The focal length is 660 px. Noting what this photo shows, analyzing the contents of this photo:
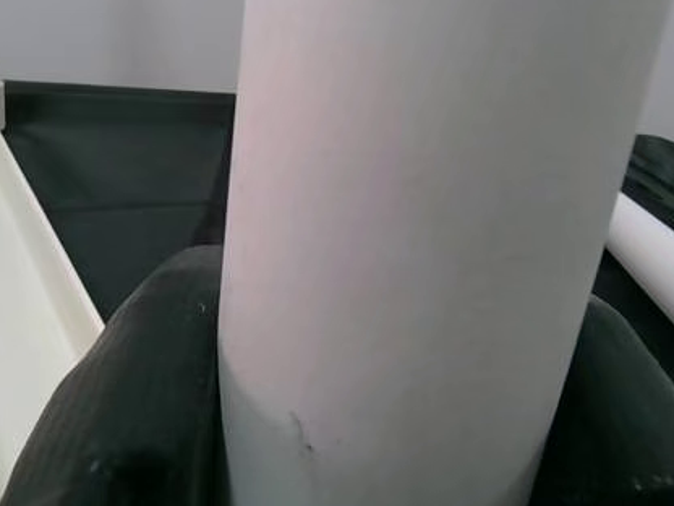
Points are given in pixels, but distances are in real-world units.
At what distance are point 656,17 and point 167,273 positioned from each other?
2.11 inches

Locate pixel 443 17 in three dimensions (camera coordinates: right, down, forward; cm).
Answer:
(0.8, -1.9, 5.1)

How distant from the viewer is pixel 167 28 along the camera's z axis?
60.5 centimetres

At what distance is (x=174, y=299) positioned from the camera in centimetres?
6.7

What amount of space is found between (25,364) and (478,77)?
208mm

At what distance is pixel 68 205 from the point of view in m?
0.364

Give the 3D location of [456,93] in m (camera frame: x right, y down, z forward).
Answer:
(0.009, -0.013, 0.052)

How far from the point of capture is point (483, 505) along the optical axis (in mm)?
63

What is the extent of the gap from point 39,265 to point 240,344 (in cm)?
24.1

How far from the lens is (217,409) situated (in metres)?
0.064

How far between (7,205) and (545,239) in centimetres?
34.4

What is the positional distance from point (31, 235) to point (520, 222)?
28.7cm

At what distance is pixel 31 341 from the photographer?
0.747 feet

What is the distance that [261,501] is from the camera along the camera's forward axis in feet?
0.207

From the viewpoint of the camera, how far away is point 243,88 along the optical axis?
0.196 ft

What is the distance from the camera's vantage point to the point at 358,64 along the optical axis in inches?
2.06

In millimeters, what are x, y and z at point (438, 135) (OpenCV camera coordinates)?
(8, -9, 52)

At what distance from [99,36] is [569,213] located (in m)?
0.623
